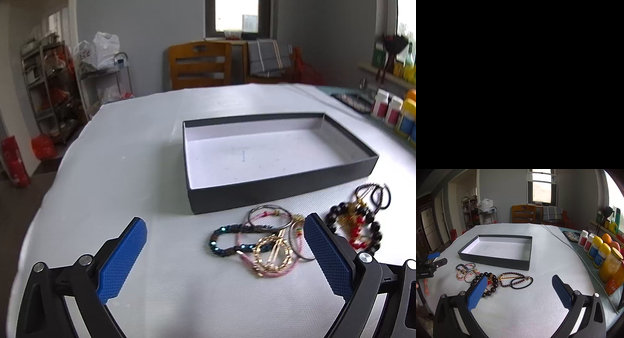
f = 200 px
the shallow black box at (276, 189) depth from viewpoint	21.5 cm
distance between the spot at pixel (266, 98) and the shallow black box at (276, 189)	39.6 cm
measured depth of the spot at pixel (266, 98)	52.6 cm
